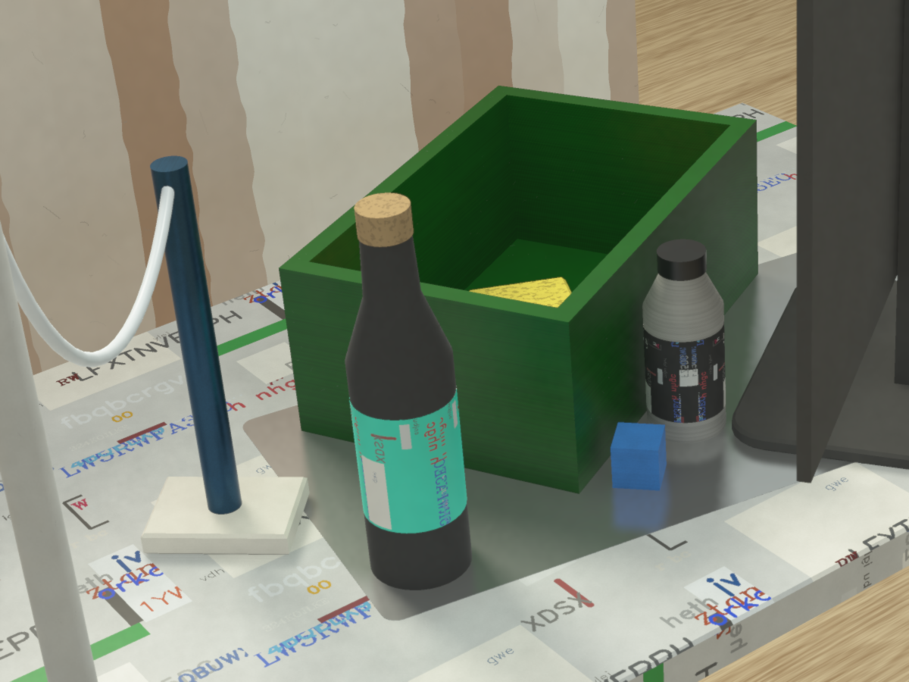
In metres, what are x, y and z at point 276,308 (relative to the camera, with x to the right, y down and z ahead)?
(-0.128, -0.023, 1.499)

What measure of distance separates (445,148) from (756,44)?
107.41 inches

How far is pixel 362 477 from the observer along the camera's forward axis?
3.842 feet

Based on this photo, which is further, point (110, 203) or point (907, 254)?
point (110, 203)

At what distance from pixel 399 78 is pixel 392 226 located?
0.653m

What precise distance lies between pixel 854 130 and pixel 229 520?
43.2 centimetres

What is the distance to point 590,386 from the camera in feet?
4.093

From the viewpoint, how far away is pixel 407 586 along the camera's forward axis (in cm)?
119.0

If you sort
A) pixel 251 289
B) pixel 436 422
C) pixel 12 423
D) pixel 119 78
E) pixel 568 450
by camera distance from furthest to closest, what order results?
pixel 251 289
pixel 119 78
pixel 568 450
pixel 436 422
pixel 12 423

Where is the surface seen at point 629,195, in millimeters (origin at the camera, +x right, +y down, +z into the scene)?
(125, -105, 1489)

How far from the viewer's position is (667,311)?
49.62 inches

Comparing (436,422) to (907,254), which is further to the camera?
(907,254)

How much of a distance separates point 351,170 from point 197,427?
0.551 meters

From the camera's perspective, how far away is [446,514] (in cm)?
117.2

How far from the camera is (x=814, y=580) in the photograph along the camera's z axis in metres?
1.171

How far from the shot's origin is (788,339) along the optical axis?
1382mm

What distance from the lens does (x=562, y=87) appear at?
183.2 cm
